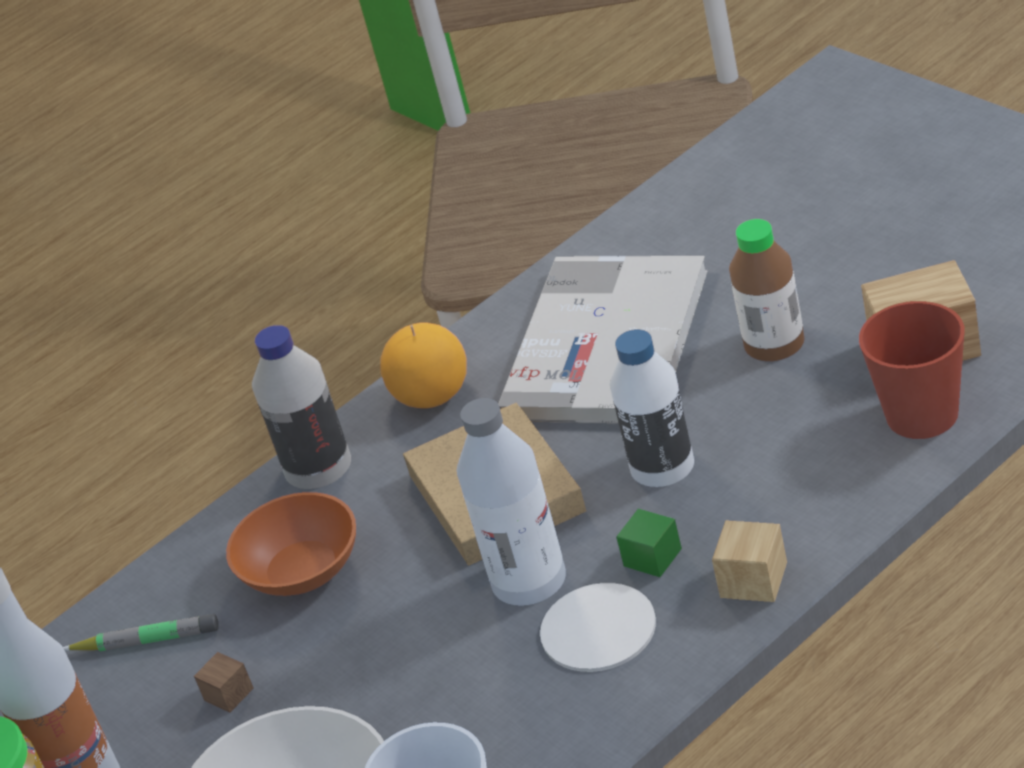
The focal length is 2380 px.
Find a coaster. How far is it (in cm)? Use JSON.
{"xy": [598, 627], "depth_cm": 184.5}
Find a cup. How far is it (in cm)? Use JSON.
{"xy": [915, 366], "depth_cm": 187.3}
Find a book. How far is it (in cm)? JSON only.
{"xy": [589, 327], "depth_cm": 211.0}
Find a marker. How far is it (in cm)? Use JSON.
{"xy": [148, 634], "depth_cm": 193.6}
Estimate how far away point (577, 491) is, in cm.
193.8
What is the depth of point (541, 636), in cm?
185.1
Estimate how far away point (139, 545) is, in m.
3.485
